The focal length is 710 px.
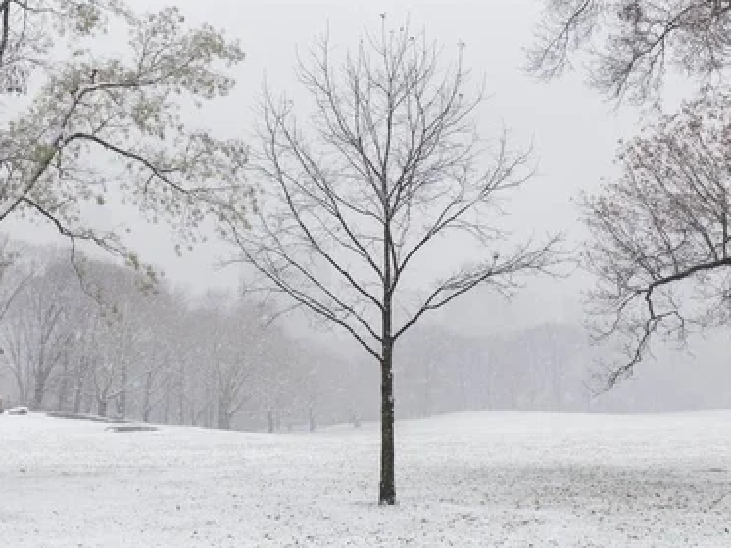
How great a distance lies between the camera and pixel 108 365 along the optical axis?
184 ft

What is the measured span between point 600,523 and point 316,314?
608cm

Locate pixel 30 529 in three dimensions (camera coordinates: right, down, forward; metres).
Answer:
(-4.68, 3.57, 10.21)

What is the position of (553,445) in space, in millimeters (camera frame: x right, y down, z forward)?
(7718, 6998, 29082)

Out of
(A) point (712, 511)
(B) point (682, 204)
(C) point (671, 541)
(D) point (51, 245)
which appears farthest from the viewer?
(D) point (51, 245)

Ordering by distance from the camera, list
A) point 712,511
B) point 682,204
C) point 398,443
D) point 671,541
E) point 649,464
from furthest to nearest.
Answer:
point 398,443
point 649,464
point 682,204
point 712,511
point 671,541

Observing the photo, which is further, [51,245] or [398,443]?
[51,245]

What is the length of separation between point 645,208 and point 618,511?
23.5 feet

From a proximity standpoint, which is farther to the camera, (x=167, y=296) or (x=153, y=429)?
(x=167, y=296)

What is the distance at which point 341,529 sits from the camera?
10.0 meters

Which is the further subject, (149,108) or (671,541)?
(149,108)

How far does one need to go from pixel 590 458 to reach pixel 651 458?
178 centimetres

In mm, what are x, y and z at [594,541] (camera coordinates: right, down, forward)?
(2799, 3252, 8688)

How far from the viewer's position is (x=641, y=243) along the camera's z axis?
15267mm

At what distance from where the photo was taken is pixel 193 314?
214 feet

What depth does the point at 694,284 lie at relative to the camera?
16.9 m

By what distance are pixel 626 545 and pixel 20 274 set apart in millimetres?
57312

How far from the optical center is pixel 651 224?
15197 millimetres

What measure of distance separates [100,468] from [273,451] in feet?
25.1

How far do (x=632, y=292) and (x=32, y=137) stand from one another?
1362 cm

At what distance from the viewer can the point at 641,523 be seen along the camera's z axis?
9619 mm

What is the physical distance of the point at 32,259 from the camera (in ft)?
184

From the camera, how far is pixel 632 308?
56.5 feet
